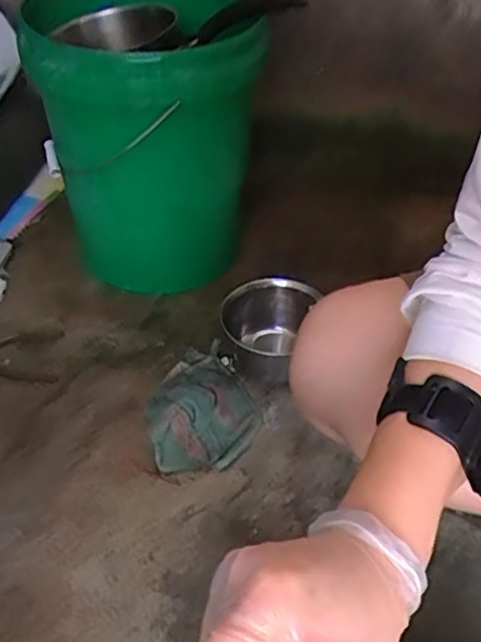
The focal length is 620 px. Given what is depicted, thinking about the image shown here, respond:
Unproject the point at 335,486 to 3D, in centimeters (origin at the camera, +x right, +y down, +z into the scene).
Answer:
(11.0, 19.1, 72.8)

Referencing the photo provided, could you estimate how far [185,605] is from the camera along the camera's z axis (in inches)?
25.11

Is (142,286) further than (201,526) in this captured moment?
Yes

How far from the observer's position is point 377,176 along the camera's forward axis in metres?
1.066

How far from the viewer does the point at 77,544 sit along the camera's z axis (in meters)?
0.686

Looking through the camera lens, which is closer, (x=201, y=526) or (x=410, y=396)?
(x=410, y=396)

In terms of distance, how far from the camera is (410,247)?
1.032 meters

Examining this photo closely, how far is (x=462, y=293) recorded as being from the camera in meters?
0.382

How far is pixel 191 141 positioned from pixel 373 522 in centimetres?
59.8

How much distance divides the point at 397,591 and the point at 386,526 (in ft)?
0.100

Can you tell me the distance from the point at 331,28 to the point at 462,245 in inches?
30.97

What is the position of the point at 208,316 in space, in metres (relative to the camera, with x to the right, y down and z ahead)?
(-0.047, -0.007, 0.910)

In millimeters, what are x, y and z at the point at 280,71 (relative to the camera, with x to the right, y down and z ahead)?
(69, -427, 1054)

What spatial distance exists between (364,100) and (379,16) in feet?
0.427

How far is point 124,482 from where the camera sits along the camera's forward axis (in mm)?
740

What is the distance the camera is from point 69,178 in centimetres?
84.1

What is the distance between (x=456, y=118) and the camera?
103.1cm

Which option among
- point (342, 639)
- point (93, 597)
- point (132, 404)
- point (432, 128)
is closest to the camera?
point (342, 639)

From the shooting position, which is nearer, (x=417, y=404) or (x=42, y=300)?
(x=417, y=404)

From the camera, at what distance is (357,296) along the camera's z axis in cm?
52.0

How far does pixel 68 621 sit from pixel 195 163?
22.02 inches

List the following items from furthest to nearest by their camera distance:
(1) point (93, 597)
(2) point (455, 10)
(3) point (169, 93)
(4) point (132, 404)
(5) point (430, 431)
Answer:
1. (2) point (455, 10)
2. (4) point (132, 404)
3. (3) point (169, 93)
4. (1) point (93, 597)
5. (5) point (430, 431)

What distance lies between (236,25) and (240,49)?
29 mm
